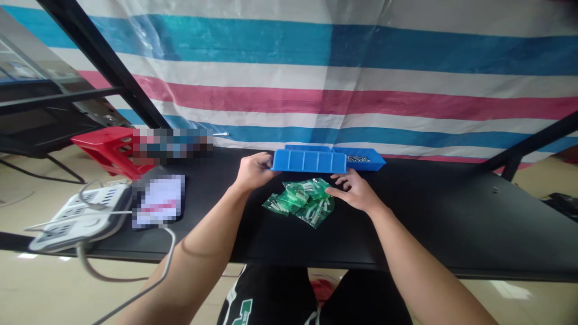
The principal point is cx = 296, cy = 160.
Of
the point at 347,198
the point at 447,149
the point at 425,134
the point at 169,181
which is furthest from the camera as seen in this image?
the point at 447,149

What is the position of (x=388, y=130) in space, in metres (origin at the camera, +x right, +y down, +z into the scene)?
(0.300, -0.130, 0.472)

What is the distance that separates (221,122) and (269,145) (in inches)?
6.46

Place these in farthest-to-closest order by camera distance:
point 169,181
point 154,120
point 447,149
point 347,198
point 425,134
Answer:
point 447,149 → point 425,134 → point 154,120 → point 169,181 → point 347,198

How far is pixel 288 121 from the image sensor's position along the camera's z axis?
0.419 m

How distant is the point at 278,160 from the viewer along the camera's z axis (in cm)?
26.6

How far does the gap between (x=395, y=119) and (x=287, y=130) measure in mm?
329

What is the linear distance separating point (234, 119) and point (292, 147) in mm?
204

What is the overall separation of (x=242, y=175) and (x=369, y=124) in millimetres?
418

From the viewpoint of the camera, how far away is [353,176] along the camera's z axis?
0.995ft

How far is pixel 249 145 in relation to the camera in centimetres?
49.8

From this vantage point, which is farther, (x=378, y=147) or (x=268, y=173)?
(x=378, y=147)

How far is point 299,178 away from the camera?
441 mm

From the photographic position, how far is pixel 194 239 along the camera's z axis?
0.213 metres

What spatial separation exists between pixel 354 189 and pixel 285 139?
0.303 metres

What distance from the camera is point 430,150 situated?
1.734 ft

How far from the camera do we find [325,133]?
469 millimetres

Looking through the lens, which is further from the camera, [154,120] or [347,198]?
[154,120]

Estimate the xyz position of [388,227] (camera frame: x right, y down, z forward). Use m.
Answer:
(0.162, 0.157, 0.257)

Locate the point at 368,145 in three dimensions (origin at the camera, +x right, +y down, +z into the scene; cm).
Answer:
(26.9, -7.7, 54.4)

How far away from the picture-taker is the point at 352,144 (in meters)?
0.538

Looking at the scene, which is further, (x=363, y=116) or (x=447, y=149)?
(x=447, y=149)

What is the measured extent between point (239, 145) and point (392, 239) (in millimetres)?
515
